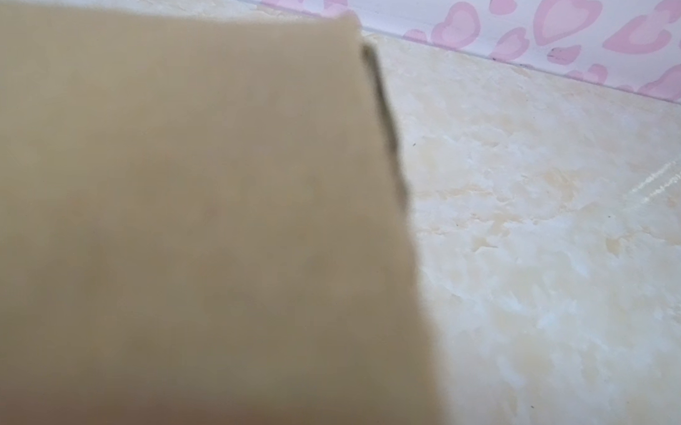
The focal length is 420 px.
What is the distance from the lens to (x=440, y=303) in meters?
0.366

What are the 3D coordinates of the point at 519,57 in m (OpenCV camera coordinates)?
(0.236, -0.195, 0.613)

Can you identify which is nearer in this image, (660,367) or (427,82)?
(660,367)

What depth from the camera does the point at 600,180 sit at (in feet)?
1.650

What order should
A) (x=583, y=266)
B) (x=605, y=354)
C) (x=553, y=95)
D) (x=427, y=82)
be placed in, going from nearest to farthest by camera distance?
(x=605, y=354)
(x=583, y=266)
(x=427, y=82)
(x=553, y=95)

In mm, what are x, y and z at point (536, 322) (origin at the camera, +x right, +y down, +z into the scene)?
(163, 88, 381)

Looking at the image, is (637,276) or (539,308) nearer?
(539,308)

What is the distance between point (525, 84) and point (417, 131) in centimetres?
18.7

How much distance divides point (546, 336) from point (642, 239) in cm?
17.5

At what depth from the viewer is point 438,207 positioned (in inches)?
16.61

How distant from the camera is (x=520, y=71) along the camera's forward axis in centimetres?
57.9

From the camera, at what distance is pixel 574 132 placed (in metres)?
0.538

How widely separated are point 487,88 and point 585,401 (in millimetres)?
338

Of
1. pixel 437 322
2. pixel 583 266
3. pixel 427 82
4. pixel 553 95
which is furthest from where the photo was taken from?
pixel 553 95

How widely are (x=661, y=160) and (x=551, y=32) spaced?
0.194 metres

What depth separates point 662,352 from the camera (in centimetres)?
40.0

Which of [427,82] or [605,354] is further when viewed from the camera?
[427,82]

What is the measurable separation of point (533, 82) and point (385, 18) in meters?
0.202

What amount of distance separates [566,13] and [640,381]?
1.336 feet

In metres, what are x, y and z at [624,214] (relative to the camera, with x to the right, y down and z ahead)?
(0.290, 0.003, 0.483)

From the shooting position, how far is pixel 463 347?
35.0 cm

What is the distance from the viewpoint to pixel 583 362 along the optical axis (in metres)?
0.372

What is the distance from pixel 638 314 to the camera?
415mm
